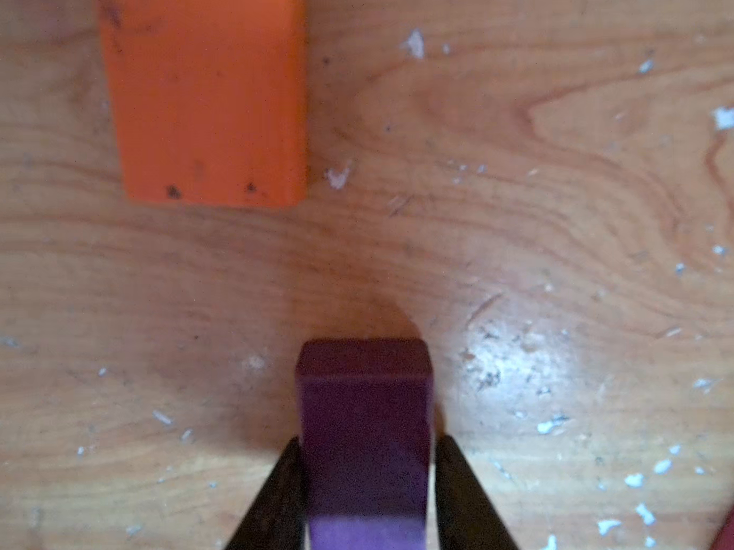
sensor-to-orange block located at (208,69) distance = 2.2 inches
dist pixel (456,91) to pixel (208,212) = 2.2 inches
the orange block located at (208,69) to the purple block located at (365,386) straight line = 2.4 inches
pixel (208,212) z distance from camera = 3.0 inches
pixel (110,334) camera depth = 3.4 inches
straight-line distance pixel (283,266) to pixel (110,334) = 1.8 inches
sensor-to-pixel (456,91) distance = 2.7 inches
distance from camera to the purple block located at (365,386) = 3.0 inches
